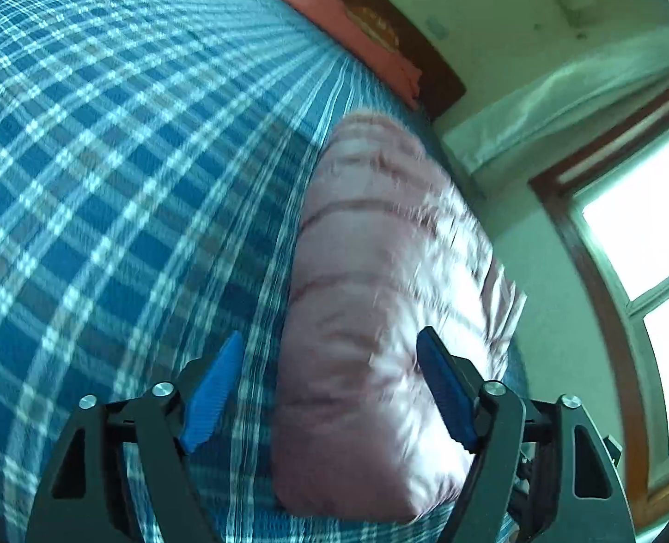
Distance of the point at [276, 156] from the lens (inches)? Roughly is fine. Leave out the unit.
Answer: 11
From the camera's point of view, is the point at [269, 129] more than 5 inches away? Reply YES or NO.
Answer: YES.
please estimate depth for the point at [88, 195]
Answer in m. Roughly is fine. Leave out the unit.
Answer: 0.12
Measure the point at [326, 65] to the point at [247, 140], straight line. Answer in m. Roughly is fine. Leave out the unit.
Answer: 0.54
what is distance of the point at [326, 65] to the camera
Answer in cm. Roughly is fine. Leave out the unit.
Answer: 60
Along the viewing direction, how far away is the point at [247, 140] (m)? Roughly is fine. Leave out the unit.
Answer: 0.25
